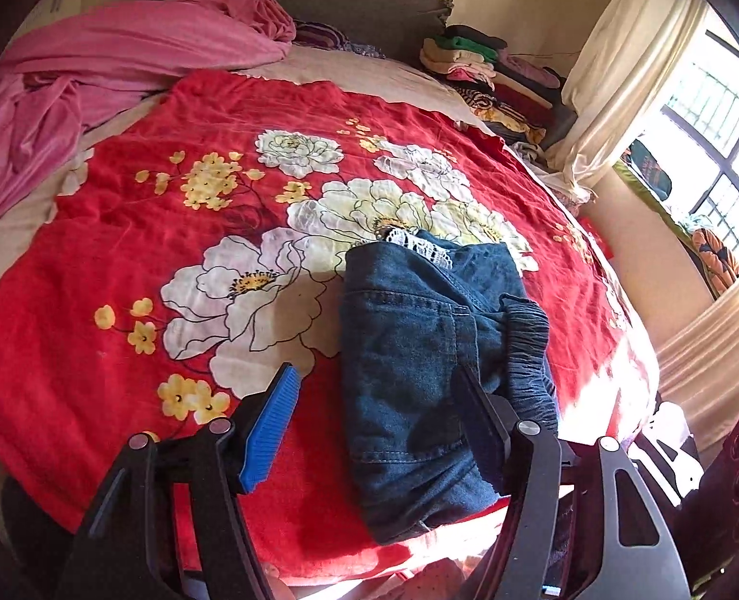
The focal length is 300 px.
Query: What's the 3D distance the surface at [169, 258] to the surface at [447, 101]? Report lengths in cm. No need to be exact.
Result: Roughly 116 centimeters.
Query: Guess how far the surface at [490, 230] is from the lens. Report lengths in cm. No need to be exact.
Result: Maybe 36 centimeters.
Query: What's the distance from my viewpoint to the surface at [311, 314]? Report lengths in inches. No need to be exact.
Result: About 8 inches.
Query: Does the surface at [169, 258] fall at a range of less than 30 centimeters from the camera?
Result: yes
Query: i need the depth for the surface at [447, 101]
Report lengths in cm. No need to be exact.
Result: 95 centimeters.
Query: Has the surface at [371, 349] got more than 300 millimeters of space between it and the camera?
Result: no
